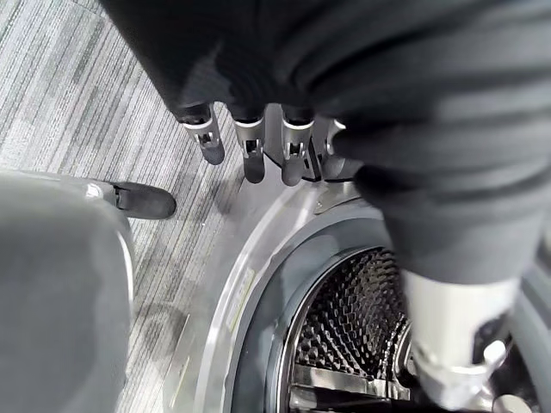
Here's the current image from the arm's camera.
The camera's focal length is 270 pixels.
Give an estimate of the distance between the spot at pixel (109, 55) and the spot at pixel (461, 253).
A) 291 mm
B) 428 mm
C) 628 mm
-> C
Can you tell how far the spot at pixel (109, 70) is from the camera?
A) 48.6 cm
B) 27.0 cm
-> A
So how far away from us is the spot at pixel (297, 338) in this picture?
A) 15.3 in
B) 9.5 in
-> A
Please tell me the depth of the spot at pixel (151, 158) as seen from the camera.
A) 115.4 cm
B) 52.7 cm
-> B
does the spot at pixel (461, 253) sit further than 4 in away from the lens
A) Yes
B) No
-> B
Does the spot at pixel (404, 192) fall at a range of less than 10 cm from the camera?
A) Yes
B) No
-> A
